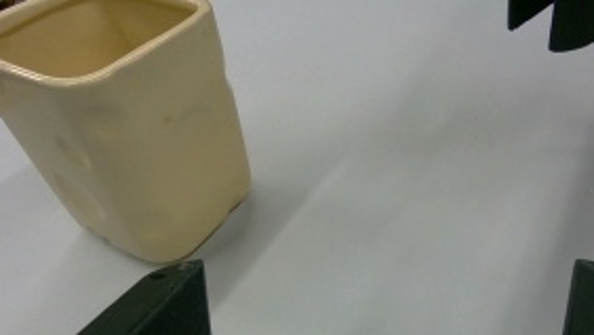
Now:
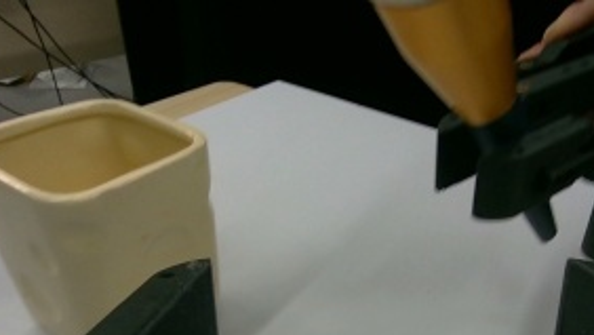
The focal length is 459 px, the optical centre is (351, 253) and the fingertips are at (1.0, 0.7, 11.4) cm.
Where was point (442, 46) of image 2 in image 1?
out of view
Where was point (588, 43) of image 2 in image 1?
out of view
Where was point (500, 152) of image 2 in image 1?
out of view
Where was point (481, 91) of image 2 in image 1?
out of view
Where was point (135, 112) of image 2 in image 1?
out of view
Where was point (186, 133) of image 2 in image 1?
[188, 2]
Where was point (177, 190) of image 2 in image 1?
[191, 64]
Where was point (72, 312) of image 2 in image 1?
[115, 208]
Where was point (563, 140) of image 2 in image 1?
out of view
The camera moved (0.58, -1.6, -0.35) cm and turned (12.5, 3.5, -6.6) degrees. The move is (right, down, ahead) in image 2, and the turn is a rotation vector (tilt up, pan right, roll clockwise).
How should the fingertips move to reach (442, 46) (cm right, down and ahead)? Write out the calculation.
In image 1: out of view, so can't triangulate
Estimated depth ≈ 10.2 cm
Right of the camera = (x − centre x) × depth / focal length = (442 − 351) × 10.2 / 459 = 2.0 cm
Down from the camera = (y − centre y) × depth / focal length = (46 − 253) × 10.2 / 459 = -4.6 cm
Offset = (right, down, depth) − fingertips = (2.0, -4.6, 10.2) − (1.0, 0.7, 11.4) = (1.0, -5.3, -1.2) cm
Is that point where the fingertips would close? no
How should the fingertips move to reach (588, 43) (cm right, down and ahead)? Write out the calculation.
In image 1: out of view, so can't triangulate
Estimated depth ≈ 18.5 cm
Right of the camera ≈ 9.7 cm
Down from the camera ≈ -8.6 cm
Offset = (right, down, depth) − fingertips = (9.7, -8.6, 18.5) − (1.0, 0.7, 11.4) = (8.7, -9.3, 7.1) cm
Is that point where the fingertips would close? no
